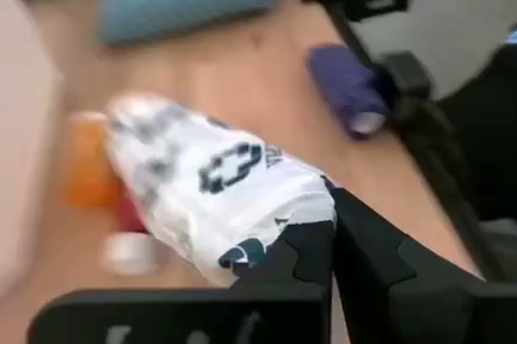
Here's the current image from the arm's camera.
How far is the white cap @ (131, 259) from me, looking through this camera? (in centimetres) Reply in plain English.
25.8 cm or so.

open gripper how much for the white cap @ (131, 259)? (in centimetres) Reply in plain English.
Roughly 3.5 cm.

